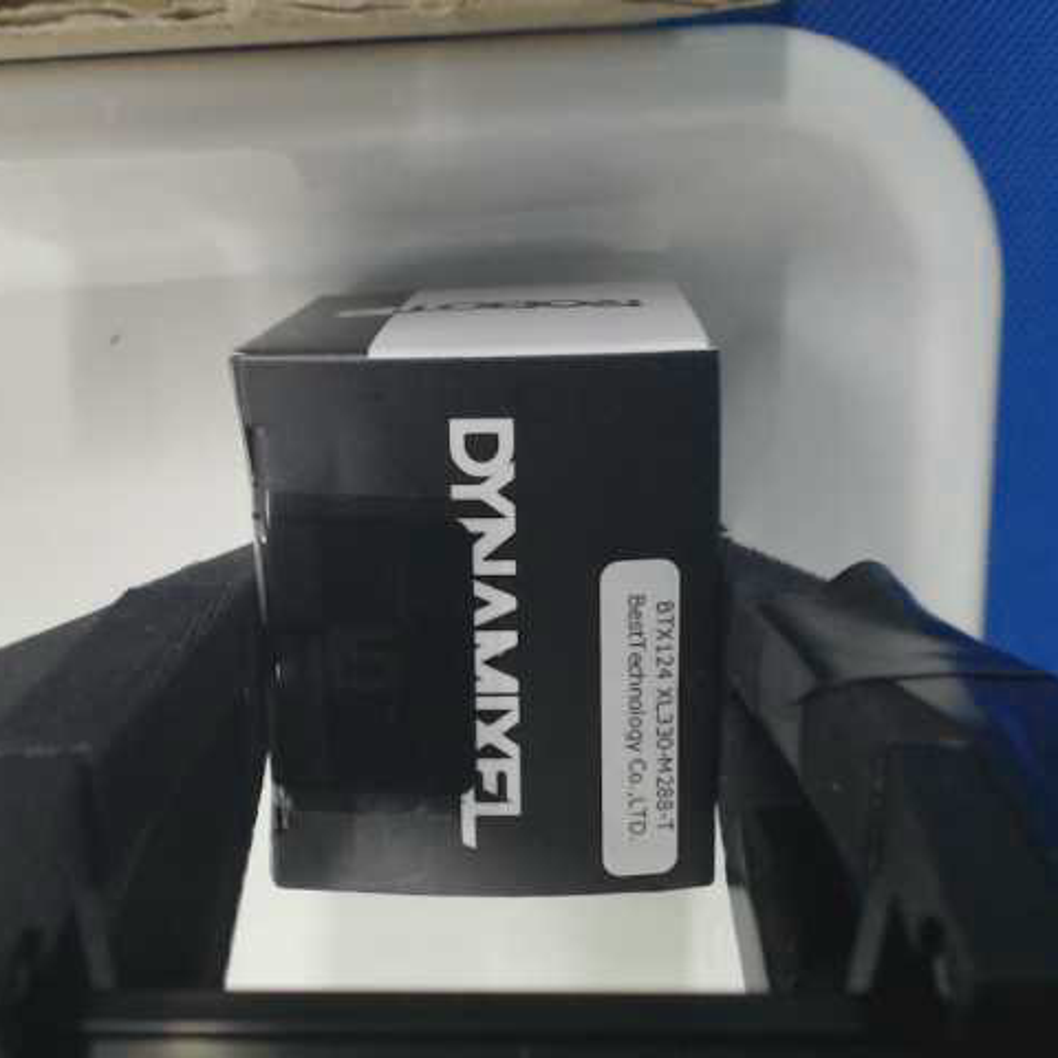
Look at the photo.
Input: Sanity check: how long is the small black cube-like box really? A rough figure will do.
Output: around 3 inches
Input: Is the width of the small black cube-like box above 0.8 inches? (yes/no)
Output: yes
